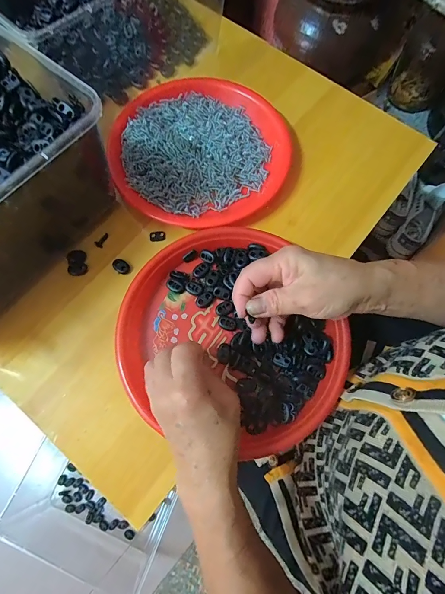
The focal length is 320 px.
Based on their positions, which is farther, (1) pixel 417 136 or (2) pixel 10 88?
(1) pixel 417 136

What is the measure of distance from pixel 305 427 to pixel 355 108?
0.436 meters

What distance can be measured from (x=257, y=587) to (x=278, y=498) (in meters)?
0.151

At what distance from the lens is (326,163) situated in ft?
1.457

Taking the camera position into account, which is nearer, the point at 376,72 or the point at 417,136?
the point at 417,136

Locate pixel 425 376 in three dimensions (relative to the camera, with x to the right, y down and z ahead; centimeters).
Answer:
(14.6, 5.7, 23.0)

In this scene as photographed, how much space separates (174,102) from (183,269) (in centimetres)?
24.4

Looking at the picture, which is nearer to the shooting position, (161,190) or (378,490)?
(378,490)

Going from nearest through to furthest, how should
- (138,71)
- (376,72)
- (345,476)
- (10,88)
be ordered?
(345,476) < (10,88) < (138,71) < (376,72)

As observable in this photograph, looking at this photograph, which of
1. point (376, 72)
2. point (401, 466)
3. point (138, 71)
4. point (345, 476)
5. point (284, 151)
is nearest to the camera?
point (401, 466)

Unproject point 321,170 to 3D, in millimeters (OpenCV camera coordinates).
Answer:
(137, -174, 442)

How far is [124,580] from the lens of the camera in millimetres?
662

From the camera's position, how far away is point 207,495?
9.47 inches

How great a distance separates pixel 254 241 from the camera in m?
0.371

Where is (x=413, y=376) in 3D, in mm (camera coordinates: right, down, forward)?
(142, 59, 238)

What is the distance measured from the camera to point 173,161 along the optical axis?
0.406 m

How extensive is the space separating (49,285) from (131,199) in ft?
0.459

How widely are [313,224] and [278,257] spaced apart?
18.1cm

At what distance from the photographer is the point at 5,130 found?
33.0 cm

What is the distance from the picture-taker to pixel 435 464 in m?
0.189

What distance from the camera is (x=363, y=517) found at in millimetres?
199

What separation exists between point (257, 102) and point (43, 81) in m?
0.259

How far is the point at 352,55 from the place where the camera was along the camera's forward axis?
39.71 inches
